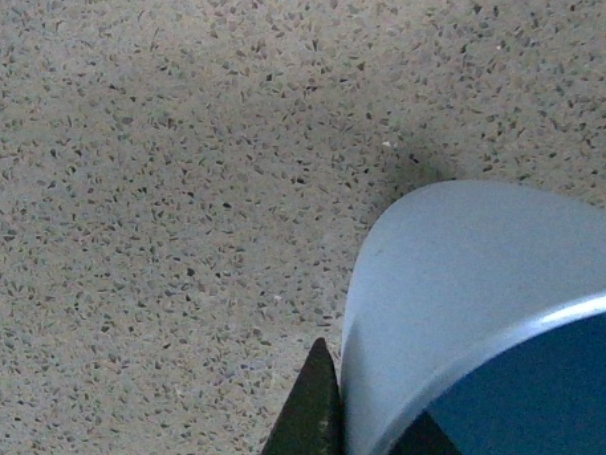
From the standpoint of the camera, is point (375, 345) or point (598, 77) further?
point (598, 77)

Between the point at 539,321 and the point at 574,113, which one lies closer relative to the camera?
the point at 539,321

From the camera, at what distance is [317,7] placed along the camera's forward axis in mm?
167

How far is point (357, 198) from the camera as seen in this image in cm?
17.1

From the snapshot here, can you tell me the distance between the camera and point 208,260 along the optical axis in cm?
17.4

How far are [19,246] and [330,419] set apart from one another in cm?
14.1

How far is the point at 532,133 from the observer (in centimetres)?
16.9

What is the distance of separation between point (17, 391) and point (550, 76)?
20.7 cm

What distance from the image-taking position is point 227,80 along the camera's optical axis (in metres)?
0.169

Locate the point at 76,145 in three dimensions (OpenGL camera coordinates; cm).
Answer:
(-7.4, 2.7, -17.0)

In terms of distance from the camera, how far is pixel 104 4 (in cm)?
16.8

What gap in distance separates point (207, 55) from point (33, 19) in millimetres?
56

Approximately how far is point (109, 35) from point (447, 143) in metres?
0.113

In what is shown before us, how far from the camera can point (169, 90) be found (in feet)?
0.557

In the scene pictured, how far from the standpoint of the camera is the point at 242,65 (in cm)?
16.9

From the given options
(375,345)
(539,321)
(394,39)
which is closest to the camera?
(539,321)

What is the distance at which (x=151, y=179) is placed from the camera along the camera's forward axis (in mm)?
172

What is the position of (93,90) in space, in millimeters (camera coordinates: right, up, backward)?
(-67, 44, -170)

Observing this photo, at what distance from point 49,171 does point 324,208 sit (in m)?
0.090

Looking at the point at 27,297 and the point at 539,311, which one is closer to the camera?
the point at 539,311

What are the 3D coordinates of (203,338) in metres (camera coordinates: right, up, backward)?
(-0.034, -0.038, -0.178)

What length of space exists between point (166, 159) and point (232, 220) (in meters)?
0.029

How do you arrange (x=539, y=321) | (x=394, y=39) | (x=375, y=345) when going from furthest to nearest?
(x=394, y=39) → (x=375, y=345) → (x=539, y=321)
